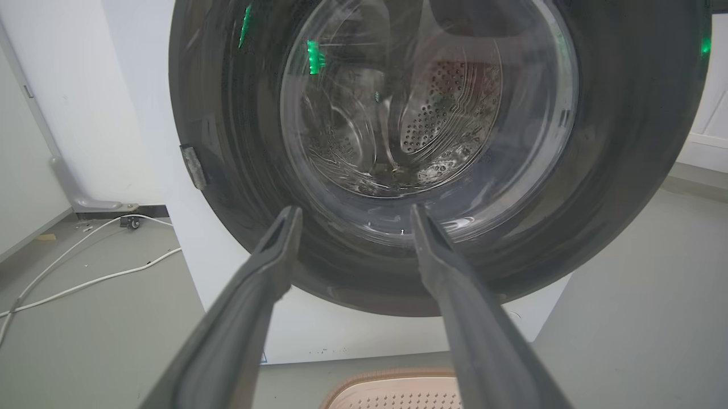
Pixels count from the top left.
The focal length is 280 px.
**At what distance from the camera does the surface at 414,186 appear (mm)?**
about 421mm

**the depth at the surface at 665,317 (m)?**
about 0.640m

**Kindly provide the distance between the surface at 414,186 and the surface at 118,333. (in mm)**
about 734mm

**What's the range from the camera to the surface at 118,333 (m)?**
about 0.612m

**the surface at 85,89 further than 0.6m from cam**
yep

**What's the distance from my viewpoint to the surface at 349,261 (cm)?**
about 38.4cm

